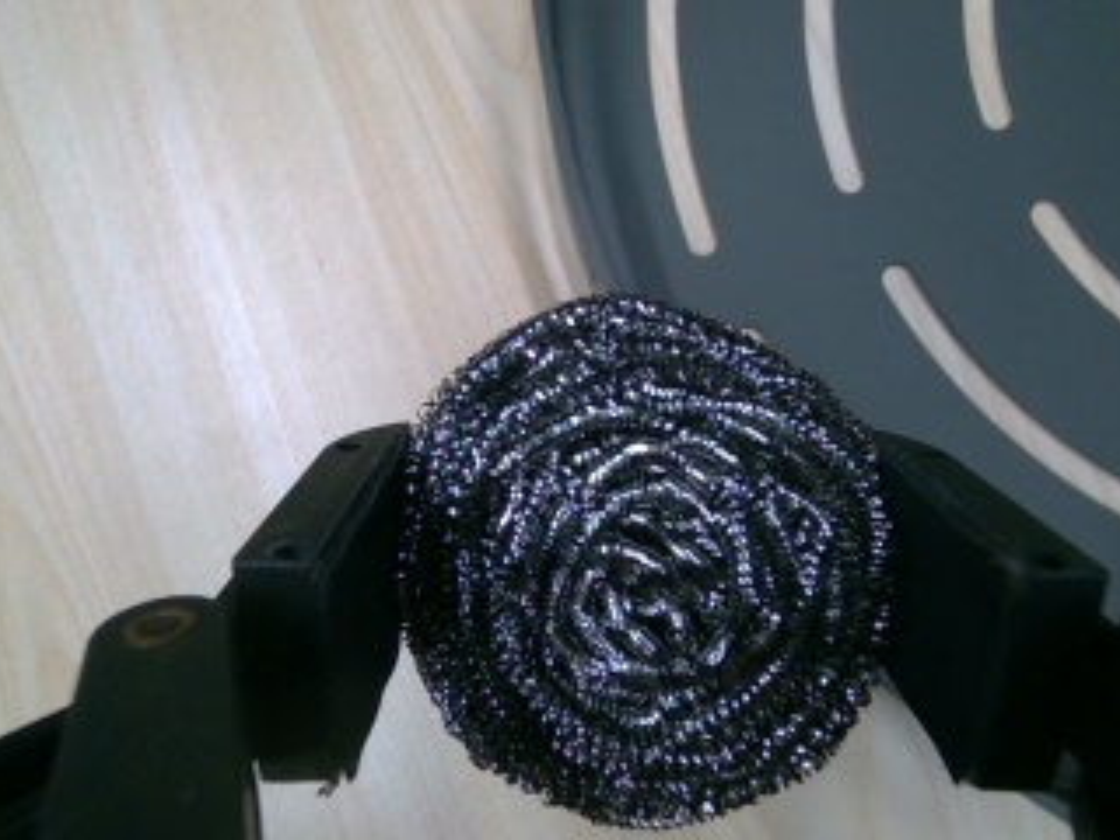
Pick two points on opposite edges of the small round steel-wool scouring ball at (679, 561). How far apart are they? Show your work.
Real span ≈ 4.6 cm
Endpoints: (404, 561), (887, 561)
Span in the image = 887 − 404 = 483 px
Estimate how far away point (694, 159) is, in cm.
19.3
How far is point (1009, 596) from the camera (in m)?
0.06
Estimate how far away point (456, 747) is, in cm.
19.0
